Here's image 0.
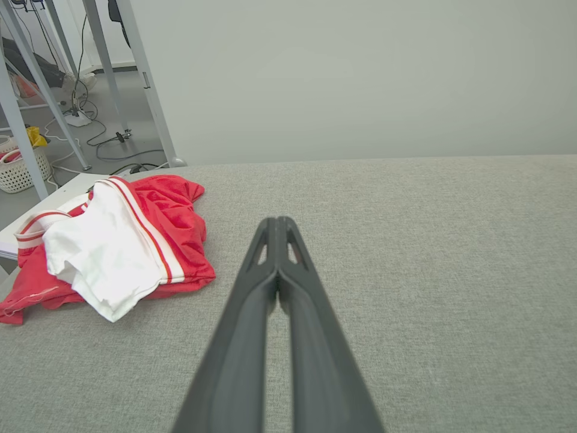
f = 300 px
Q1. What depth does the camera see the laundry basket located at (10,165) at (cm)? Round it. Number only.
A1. 103

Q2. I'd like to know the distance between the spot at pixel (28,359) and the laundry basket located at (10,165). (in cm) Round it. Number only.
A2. 122

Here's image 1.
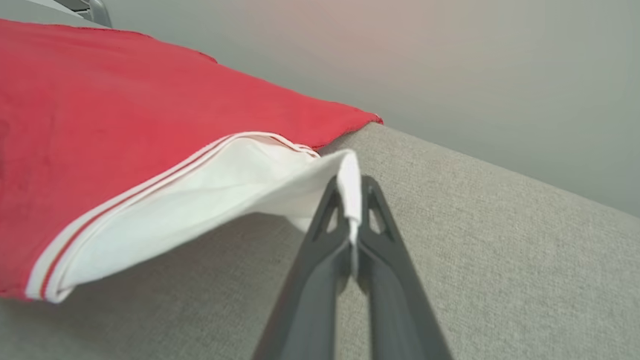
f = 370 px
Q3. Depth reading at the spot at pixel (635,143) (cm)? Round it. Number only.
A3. 42

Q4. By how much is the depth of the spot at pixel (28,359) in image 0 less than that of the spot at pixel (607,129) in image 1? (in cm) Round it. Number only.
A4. 20

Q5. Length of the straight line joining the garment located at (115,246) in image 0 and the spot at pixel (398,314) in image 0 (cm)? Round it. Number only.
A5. 25

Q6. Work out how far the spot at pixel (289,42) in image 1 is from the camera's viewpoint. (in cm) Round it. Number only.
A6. 58

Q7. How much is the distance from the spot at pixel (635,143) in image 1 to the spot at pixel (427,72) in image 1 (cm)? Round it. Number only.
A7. 27

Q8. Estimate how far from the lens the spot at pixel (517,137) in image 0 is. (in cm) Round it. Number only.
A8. 64

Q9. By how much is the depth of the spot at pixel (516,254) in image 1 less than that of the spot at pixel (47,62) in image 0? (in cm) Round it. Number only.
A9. 148

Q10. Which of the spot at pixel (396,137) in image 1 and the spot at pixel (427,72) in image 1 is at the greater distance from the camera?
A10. spot at pixel (427,72) in image 1

